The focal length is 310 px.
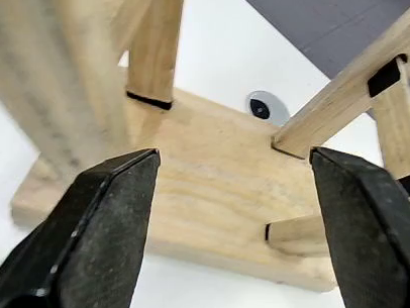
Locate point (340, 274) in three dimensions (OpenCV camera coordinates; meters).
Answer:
(0.034, 0.030, 0.076)

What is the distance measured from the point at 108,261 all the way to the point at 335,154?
2.60 inches

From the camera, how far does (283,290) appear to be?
0.239 meters

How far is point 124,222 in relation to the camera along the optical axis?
78 mm

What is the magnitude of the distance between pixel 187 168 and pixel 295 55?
0.270 m

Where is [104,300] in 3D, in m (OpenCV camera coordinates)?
(-0.021, 0.030, 0.068)

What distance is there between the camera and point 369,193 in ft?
0.204

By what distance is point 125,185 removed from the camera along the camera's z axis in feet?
0.259

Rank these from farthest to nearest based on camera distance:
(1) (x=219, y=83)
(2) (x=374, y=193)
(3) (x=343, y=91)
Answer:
(1) (x=219, y=83)
(3) (x=343, y=91)
(2) (x=374, y=193)

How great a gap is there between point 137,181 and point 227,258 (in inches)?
5.74

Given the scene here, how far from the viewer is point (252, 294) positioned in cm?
23.0

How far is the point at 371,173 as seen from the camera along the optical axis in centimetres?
6.7

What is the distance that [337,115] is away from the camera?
0.228 m

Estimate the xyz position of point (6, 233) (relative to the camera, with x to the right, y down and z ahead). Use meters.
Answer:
(-0.110, 0.044, 0.187)

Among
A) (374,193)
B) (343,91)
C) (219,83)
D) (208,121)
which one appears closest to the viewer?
(374,193)

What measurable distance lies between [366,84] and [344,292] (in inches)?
6.58

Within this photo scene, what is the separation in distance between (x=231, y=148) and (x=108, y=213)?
19.3 cm

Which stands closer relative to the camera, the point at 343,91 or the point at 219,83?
the point at 343,91

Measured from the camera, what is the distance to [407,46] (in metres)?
0.175

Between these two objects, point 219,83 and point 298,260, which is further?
point 219,83

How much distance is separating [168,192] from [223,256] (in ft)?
0.193

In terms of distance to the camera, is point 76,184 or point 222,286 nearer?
point 76,184

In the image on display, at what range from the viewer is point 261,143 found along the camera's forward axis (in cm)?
27.1
